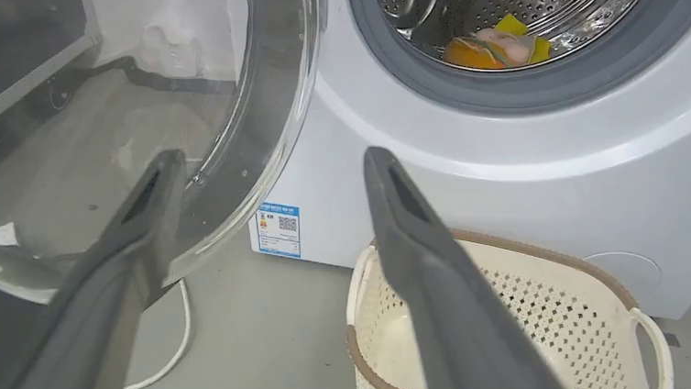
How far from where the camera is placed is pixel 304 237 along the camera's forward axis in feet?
2.27

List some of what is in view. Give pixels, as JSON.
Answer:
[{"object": "door", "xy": [44, 45]}]

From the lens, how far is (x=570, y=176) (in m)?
0.55

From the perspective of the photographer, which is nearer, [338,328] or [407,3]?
[338,328]

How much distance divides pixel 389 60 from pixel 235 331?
1.444 ft

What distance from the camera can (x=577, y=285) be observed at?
60.1cm

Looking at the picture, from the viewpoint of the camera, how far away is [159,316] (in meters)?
0.68

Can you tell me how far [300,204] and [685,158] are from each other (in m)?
0.45

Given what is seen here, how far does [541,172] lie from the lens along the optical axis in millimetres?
562

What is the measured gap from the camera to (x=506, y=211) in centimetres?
60.1

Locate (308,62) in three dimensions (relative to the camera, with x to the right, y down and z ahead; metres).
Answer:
(-0.026, -0.095, 0.318)

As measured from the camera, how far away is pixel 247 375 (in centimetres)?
61.9

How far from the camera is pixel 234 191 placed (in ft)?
1.09

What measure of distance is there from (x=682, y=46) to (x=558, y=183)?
0.606ft

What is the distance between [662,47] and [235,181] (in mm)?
436

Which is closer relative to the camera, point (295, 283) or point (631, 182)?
point (631, 182)

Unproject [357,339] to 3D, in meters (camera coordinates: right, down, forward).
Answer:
(0.012, 0.160, 0.529)

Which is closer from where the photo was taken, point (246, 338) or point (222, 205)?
point (222, 205)
